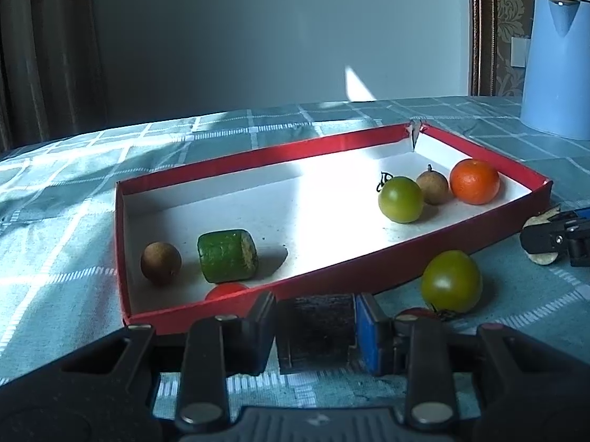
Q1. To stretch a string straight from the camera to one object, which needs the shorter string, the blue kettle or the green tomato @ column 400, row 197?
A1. the green tomato

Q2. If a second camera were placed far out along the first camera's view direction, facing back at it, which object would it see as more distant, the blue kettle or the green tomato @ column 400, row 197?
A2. the green tomato

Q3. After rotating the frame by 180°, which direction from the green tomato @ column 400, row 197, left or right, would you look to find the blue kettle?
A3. left

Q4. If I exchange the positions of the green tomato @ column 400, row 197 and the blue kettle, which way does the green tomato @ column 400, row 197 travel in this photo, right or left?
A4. right

